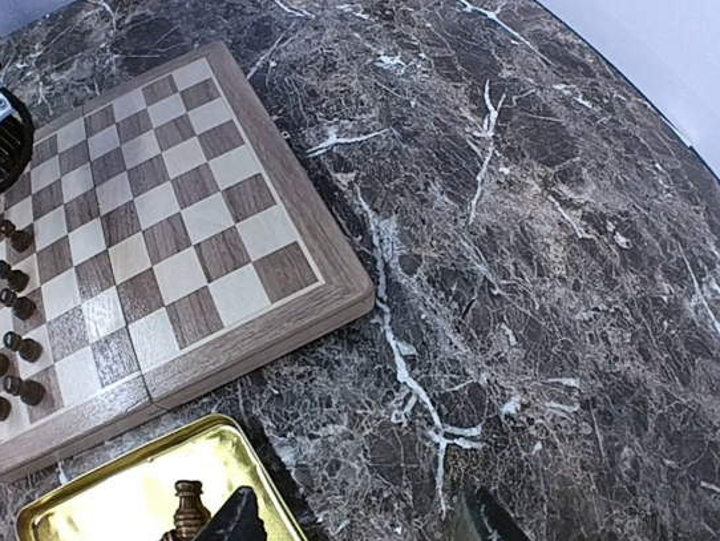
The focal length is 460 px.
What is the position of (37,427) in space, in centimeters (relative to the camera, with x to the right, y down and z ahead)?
(-19.7, 9.5, 21.9)

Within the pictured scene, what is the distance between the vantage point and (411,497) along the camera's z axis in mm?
235

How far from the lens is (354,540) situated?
0.732 feet

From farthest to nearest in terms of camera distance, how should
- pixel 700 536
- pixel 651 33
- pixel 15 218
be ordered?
pixel 651 33 → pixel 15 218 → pixel 700 536

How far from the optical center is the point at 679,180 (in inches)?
13.76

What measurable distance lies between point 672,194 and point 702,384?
17.4 centimetres

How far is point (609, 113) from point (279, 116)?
1.031 ft

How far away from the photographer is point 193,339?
0.246 m

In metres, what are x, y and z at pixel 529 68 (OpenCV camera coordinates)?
(0.171, -0.205, 0.409)

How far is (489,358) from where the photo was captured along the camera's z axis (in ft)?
0.899

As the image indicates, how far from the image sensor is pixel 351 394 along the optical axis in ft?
0.863

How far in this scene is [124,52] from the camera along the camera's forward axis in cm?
42.4

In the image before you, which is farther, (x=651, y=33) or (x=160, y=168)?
(x=651, y=33)

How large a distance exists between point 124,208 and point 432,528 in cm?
28.7

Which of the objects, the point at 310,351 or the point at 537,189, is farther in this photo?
the point at 537,189

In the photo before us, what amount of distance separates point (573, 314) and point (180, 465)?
10.66 inches

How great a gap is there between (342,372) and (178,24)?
43.4cm

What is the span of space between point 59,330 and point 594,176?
421 mm

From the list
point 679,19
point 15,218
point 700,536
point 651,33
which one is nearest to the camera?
point 700,536

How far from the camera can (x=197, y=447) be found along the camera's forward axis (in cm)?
24.3

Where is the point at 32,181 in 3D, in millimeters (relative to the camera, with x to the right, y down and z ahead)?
(-271, -75, 306)

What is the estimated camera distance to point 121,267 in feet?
0.879
